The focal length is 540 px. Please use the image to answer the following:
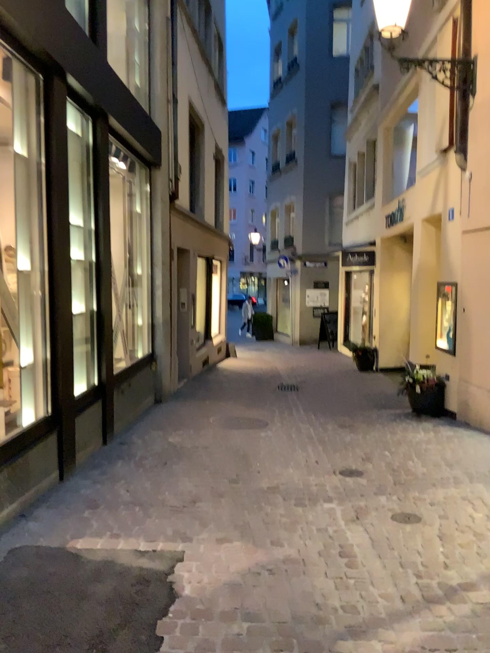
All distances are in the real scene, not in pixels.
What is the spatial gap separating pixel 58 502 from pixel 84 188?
8.57 ft

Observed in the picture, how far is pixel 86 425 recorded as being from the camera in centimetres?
480

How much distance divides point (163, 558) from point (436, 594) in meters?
1.37

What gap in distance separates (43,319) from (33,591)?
197 cm

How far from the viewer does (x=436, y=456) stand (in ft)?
14.9

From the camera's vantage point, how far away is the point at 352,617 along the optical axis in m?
2.31

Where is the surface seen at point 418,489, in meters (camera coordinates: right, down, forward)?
(1.28, 1.25, 3.97)

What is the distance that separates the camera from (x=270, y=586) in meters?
2.61

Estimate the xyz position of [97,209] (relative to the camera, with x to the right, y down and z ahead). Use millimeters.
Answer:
(-1358, -1018, 4996)

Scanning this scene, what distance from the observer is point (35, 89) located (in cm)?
374

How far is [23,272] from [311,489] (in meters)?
2.61

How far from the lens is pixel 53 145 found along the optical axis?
12.8 ft

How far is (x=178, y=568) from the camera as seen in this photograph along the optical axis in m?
2.75

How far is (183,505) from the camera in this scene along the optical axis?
3602 mm

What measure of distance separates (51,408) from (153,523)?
4.15 ft

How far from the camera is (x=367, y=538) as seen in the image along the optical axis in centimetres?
318

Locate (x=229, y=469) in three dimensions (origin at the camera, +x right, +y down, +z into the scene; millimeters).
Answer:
(-115, 1208, 4355)
